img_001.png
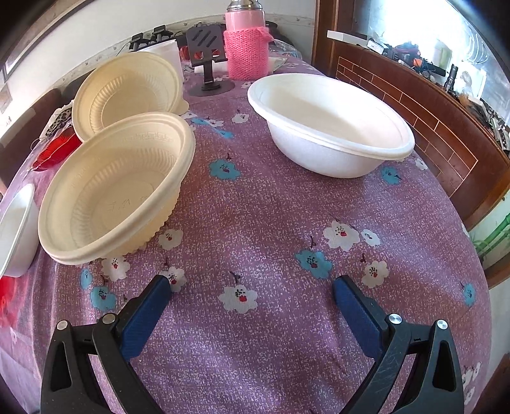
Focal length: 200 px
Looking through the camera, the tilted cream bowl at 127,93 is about 186 millimeters away.
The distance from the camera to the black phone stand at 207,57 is 231 millimeters.
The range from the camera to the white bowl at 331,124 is 187 millimeters.
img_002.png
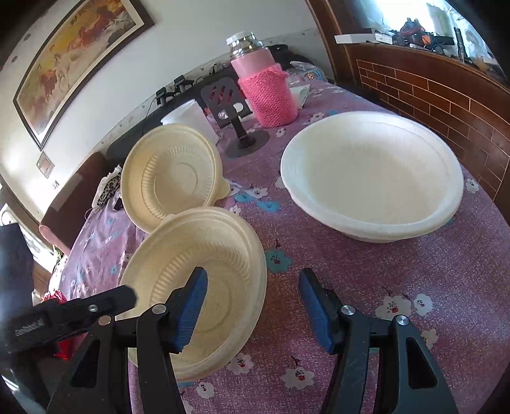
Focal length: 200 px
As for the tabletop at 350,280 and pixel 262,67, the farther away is pixel 262,67.
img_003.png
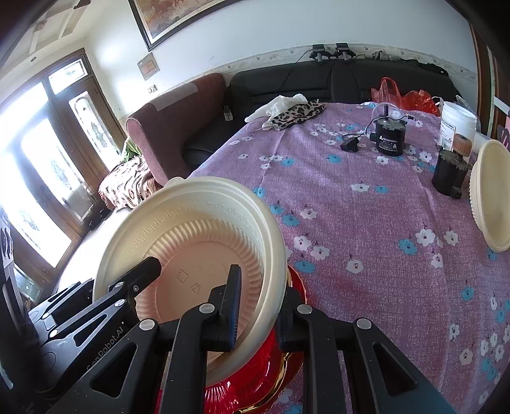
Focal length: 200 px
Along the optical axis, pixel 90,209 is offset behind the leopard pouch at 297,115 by 1724 millimeters.
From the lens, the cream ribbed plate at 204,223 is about 159 millimeters away.
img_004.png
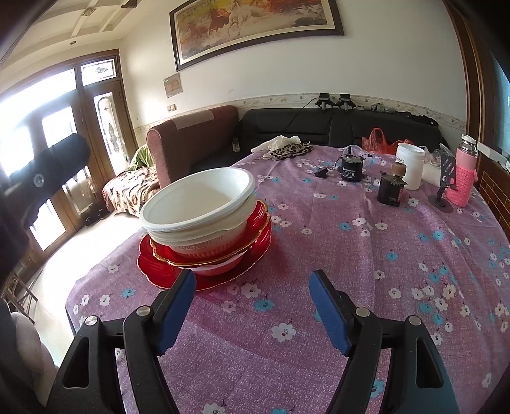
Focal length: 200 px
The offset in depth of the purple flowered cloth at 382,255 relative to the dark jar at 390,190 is -78 millimeters.
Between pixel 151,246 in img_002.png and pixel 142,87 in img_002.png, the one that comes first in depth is pixel 151,246 in img_002.png.
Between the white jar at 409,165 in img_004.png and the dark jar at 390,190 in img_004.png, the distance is 130 millimeters.
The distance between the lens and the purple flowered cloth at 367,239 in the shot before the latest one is 192 millimeters.
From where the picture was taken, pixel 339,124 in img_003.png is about 390 millimeters away.
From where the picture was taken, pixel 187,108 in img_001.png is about 188 millimeters away.
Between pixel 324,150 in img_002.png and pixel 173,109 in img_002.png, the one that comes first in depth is pixel 324,150 in img_002.png.
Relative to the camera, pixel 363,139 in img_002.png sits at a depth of 164 millimeters.
